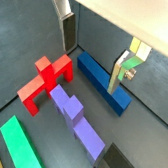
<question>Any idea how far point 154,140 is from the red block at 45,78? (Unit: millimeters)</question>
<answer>Approx. 310 mm.</answer>
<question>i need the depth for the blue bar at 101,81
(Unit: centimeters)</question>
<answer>Approx. 31.0 cm.</answer>
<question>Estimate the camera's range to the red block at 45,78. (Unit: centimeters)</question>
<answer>Approx. 26.3 cm.</answer>
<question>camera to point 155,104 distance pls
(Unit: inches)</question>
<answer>Approx. 11.5 in.</answer>
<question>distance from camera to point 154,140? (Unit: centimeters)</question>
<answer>Approx. 26.6 cm.</answer>
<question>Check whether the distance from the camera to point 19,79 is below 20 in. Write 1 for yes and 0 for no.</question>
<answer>1</answer>
